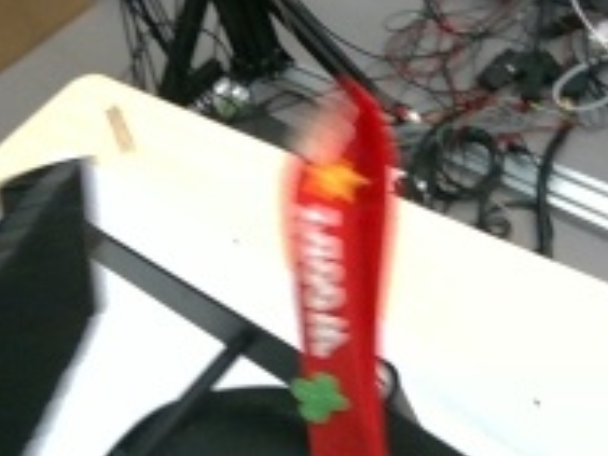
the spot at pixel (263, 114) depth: 147 cm.
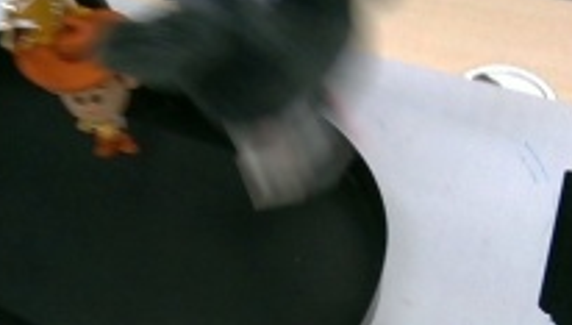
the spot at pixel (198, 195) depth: 30 cm.
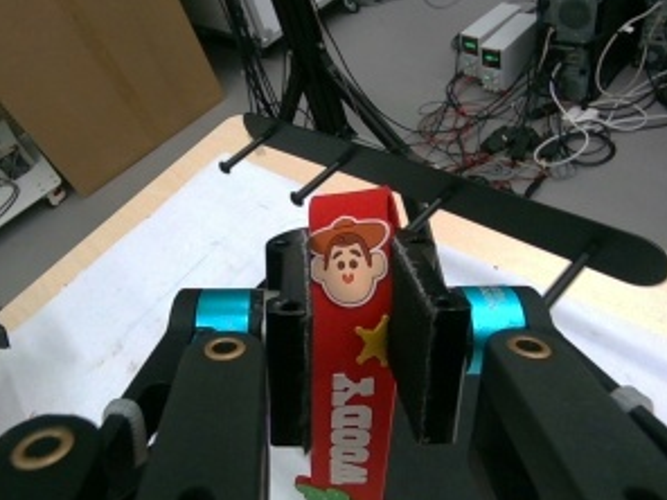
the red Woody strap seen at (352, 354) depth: 10 cm.
